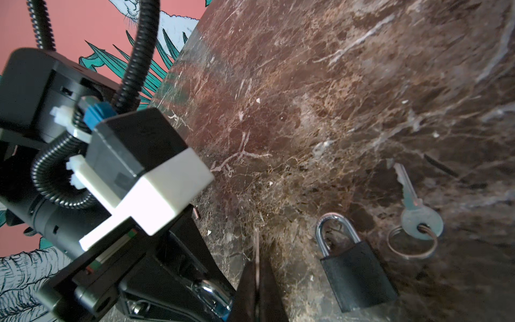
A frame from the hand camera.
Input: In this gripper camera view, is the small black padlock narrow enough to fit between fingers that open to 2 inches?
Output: Yes.
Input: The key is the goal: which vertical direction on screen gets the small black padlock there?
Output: Up.
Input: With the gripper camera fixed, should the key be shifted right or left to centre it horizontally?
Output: Left.
